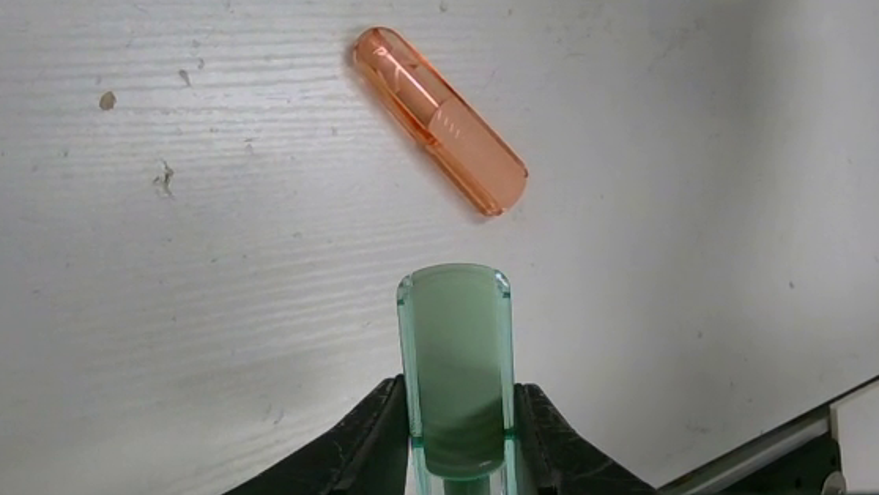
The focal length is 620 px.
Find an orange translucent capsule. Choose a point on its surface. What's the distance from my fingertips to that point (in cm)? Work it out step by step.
Where the fingertips would meet: pixel (458, 394), depth ~ 14.9 cm
Orange translucent capsule: pixel (470, 152), depth ~ 24.3 cm
Ahead = object depth - fingertip depth = 24.3 - 14.9 = 9.4 cm
Right of the fingertips ~ 0.1 cm
Down from the fingertips ~ -8.5 cm
Straight-line distance = sqrt(ahead**2 + right**2 + down**2) = sqrt(9.4**2 + 0.1**2 + (-8.5)**2) = 12.7 cm
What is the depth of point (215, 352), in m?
0.209
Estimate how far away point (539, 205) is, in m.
0.276
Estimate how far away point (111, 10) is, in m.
0.187
